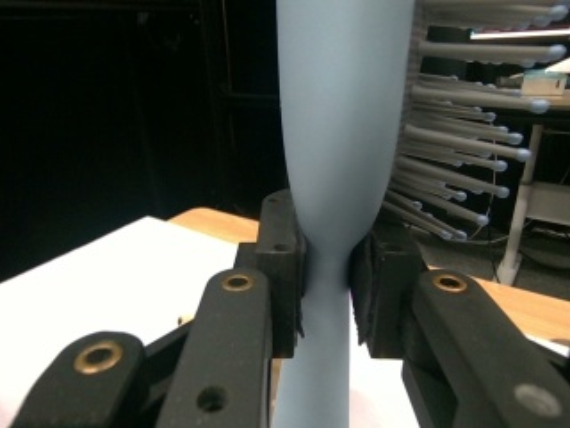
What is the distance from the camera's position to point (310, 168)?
7.6 centimetres

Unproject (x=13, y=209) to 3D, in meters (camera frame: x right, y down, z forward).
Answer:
(-0.707, -0.012, 1.014)

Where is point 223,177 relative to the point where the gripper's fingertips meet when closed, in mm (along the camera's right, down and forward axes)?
(-238, -142, 1332)

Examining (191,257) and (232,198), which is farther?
(232,198)

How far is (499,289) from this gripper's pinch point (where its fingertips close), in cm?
36.6

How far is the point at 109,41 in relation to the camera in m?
1.127

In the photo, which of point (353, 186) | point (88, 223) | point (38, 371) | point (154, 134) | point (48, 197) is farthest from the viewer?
point (154, 134)

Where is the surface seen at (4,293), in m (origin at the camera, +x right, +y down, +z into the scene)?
(-0.308, 0.087, 0.427)

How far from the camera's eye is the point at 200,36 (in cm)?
125.7

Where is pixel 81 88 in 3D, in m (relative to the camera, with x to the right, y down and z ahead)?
(-0.572, -0.353, 1.091)

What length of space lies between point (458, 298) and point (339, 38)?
4.9 centimetres

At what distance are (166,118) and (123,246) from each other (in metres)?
0.935

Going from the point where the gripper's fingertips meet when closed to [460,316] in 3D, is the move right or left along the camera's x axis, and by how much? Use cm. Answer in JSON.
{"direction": "right", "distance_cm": 1.8}

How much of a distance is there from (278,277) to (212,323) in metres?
0.020

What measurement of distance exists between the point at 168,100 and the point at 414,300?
4.549ft

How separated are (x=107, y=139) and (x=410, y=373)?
128.5 centimetres

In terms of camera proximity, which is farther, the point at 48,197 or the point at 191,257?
the point at 48,197

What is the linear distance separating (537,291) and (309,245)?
5.603 feet

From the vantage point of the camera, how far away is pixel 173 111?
1.357 m

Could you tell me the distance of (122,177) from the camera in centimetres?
126.9

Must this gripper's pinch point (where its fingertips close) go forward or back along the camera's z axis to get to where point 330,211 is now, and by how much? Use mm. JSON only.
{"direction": "back", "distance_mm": 32}

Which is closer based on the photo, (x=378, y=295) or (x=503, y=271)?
(x=378, y=295)

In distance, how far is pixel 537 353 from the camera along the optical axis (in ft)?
0.176

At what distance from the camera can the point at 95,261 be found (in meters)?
0.480

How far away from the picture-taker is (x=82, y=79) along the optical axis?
42.98 inches

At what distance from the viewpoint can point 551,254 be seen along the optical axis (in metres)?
1.691

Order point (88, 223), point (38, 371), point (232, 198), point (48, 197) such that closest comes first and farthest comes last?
point (38, 371) → point (48, 197) → point (88, 223) → point (232, 198)
